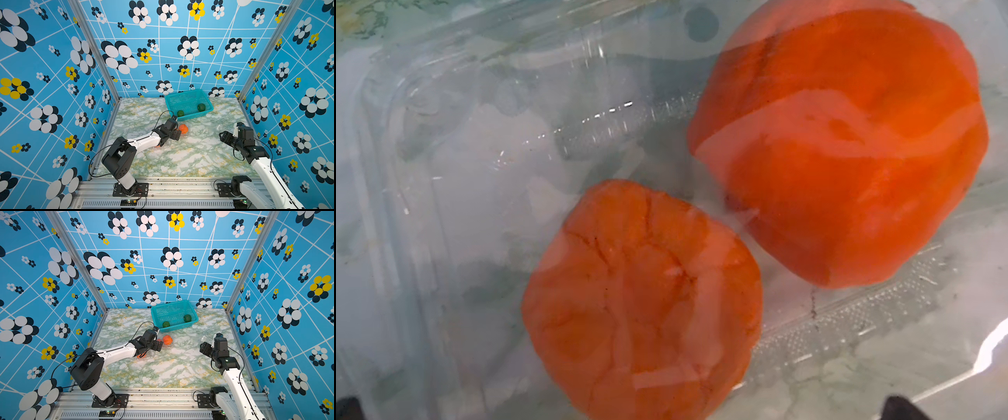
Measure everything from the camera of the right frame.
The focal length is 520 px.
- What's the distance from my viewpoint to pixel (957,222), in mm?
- about 197 mm
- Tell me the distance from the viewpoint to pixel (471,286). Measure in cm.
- about 17.7 cm
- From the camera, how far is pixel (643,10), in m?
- about 0.196 m
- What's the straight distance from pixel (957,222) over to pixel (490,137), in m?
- about 0.167 m
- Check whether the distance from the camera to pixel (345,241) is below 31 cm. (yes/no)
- yes
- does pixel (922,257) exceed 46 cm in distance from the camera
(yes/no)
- no
